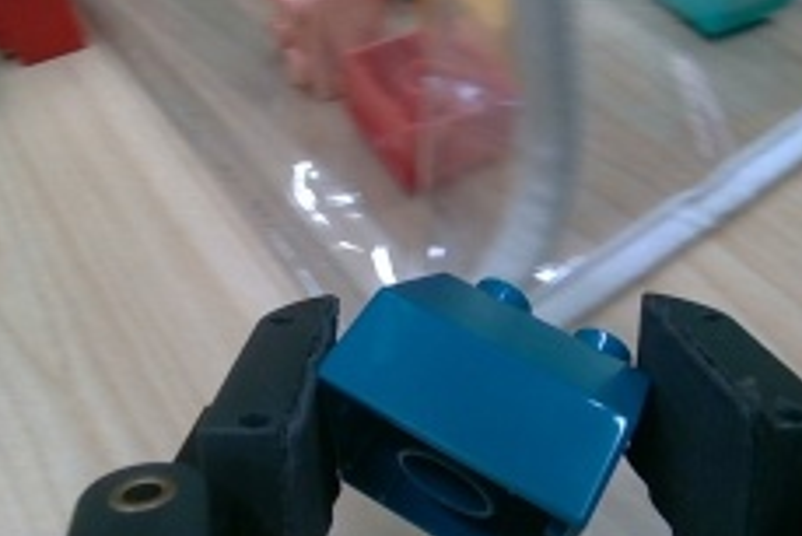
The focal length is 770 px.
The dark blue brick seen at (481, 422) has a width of 3 cm.
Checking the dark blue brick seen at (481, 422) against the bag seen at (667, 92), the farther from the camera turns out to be the bag.
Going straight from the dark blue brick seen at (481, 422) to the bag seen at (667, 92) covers 16 cm.
